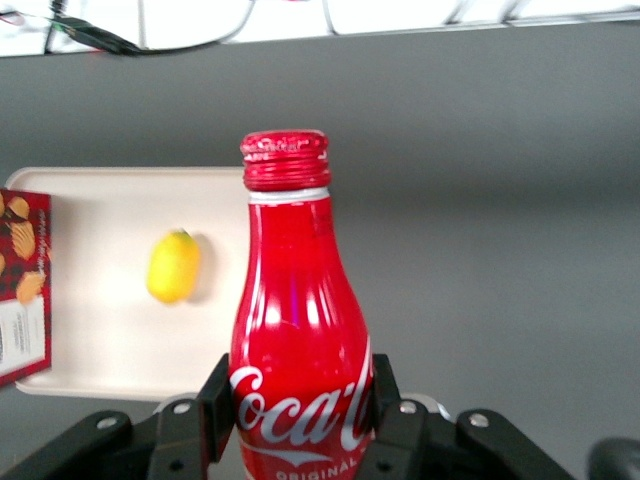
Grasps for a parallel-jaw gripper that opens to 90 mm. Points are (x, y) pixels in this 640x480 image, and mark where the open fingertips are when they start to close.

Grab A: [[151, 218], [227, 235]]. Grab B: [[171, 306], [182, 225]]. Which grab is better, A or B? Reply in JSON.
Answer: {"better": "B", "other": "slips"}

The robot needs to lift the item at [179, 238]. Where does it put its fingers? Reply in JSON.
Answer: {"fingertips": [[139, 266], [215, 270]]}

